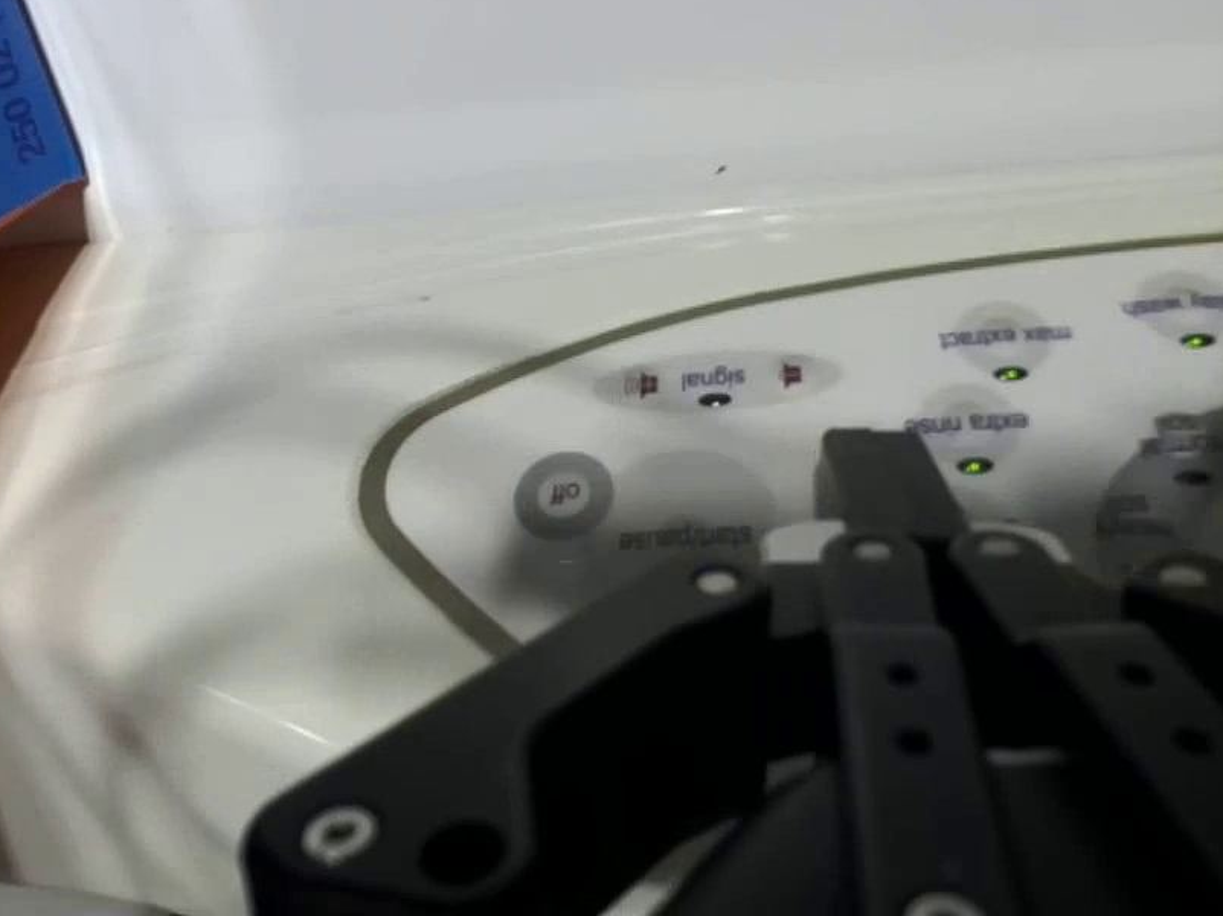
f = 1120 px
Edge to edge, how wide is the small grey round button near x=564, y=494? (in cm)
about 1.9 centimeters
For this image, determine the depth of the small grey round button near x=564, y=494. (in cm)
about 20.7 centimeters
